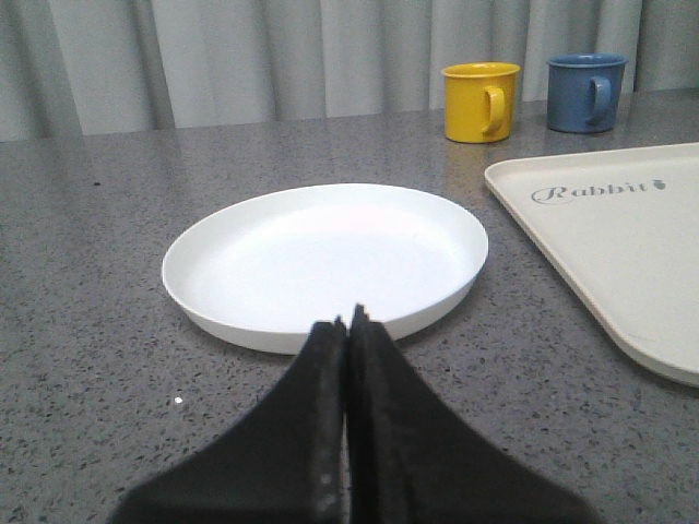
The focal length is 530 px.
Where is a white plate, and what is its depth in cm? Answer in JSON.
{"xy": [282, 261], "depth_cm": 33.5}
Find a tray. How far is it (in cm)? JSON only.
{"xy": [613, 215], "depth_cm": 35.1}
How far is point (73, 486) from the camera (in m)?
0.19
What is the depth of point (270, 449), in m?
0.07
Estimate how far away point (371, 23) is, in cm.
65.5
